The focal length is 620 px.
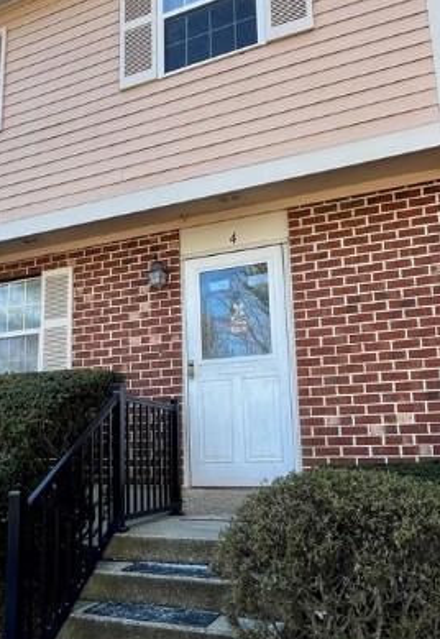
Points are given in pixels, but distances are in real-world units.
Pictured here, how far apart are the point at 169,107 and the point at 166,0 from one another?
1240 mm

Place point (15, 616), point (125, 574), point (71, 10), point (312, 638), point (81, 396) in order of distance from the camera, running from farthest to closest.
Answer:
1. point (71, 10)
2. point (81, 396)
3. point (125, 574)
4. point (15, 616)
5. point (312, 638)

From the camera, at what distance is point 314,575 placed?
2626 mm

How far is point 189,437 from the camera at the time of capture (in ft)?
18.8

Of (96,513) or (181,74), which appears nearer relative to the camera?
(96,513)

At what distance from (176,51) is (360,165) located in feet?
7.57

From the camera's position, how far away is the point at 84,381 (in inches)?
187

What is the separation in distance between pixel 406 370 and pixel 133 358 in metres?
2.56

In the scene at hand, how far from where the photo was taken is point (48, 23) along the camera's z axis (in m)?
6.99

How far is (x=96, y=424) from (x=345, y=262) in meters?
2.65

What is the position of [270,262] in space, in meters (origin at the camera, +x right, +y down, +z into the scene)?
(0.44, -0.52, 5.82)

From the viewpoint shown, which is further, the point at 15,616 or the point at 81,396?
the point at 81,396

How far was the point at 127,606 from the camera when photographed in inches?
144

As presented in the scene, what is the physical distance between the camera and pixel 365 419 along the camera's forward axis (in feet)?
17.0

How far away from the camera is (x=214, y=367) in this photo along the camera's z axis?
5.80 metres

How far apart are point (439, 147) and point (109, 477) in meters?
3.49

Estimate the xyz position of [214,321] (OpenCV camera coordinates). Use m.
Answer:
(-0.07, 0.02, 5.93)

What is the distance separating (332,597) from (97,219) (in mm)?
4473

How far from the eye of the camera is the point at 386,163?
5189 mm

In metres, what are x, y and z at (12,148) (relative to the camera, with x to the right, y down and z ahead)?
(-2.30, -1.88, 6.79)

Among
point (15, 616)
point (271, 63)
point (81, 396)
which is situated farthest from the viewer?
point (271, 63)

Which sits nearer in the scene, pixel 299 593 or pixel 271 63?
pixel 299 593

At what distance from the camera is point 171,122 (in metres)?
5.97
